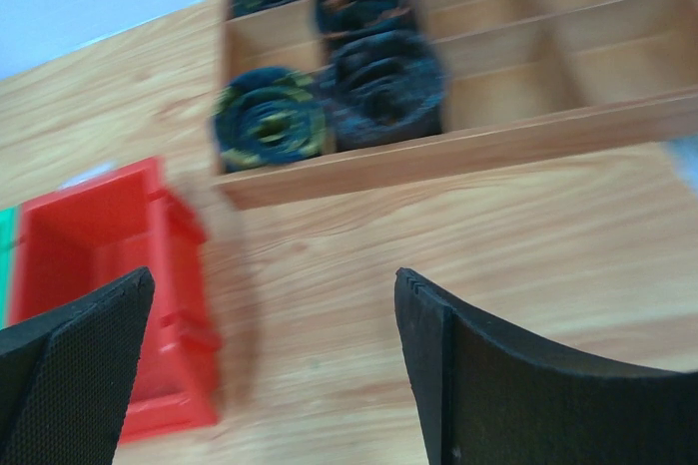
Question: Left or right: which way must the jaws travel to line up with the red bin at (111, 226)?
a) right
b) left
Answer: b

Question: How far should the end effector advance along its axis to be level with the plaid cloth at (381, 81)?
a) 19.0 centimeters
b) 10.1 centimeters
Answer: a

Question: What lateral offset do the fingertips have to make up to be aligned with the wooden tray at (582, 63)?
a) right: 21.8 centimeters
b) left: 21.8 centimeters
Answer: a

Question: Tell me which way, left or right, the TCP should go for the plaid cloth at (381, 81).
a) right
b) left
Answer: a

